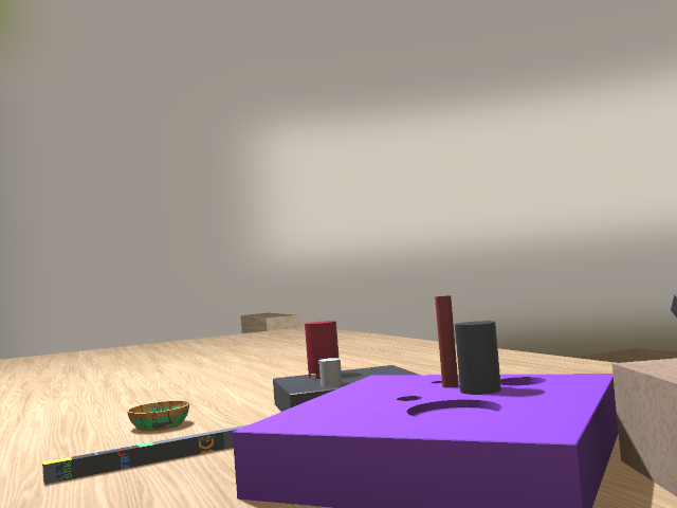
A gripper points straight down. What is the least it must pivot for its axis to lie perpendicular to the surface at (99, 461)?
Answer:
90 deg
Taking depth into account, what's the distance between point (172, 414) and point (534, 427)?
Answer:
0.338 m
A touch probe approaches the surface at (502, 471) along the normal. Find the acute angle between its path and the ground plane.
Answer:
0 deg
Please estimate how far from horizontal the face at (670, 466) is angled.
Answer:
90 deg
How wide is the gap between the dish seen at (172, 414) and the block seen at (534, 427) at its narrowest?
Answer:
0.160 m
